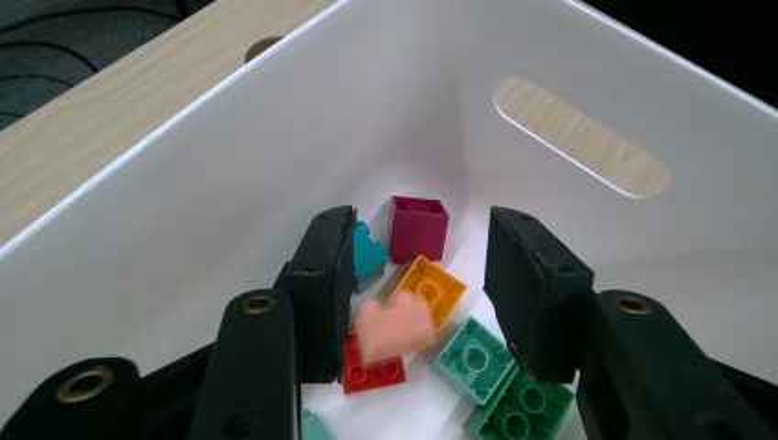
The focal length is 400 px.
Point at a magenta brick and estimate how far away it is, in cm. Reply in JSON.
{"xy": [419, 226], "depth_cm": 22.6}
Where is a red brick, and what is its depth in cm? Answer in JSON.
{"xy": [371, 358], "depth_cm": 16.2}
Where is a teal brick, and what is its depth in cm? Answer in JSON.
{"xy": [367, 253], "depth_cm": 21.3}
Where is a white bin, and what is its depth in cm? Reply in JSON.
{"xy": [230, 173], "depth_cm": 13.7}
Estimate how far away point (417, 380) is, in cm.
21.7
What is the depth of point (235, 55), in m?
0.31
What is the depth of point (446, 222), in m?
0.23
